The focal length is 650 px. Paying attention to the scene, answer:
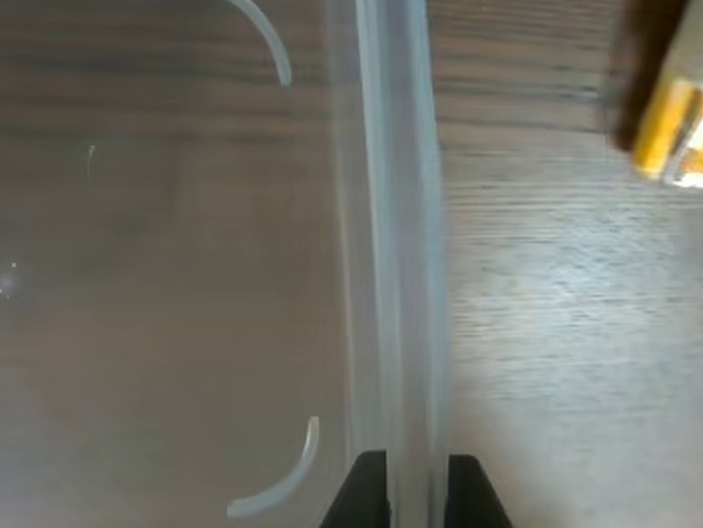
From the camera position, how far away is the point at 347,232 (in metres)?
0.226

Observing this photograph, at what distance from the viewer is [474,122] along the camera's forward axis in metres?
0.210

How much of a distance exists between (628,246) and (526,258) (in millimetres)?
42

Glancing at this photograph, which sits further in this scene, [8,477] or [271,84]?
[8,477]

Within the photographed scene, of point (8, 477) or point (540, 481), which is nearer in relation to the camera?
point (8, 477)

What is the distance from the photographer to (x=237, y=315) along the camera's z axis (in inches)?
9.44

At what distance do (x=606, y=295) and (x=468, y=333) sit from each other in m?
0.059

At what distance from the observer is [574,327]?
264 mm

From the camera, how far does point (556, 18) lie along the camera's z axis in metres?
0.195

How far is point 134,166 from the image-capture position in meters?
0.206

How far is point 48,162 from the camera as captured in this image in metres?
0.202

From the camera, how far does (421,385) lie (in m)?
0.267

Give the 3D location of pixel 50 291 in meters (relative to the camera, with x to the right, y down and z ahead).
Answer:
(-0.100, 0.009, 0.226)

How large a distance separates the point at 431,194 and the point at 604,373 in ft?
0.420

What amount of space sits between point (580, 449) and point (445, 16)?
21.8 centimetres

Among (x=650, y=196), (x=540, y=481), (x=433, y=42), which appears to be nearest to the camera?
(x=433, y=42)

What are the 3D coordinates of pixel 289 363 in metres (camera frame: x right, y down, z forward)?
(-0.023, 0.038, 0.254)

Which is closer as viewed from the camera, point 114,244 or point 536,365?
point 114,244

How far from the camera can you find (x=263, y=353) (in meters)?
0.251

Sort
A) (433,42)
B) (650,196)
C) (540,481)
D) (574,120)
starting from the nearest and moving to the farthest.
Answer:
(433,42), (574,120), (650,196), (540,481)

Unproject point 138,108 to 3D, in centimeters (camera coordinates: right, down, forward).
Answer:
(-6.2, -4.6, 19.6)

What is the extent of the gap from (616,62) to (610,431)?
18.1 cm

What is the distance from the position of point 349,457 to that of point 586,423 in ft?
0.368
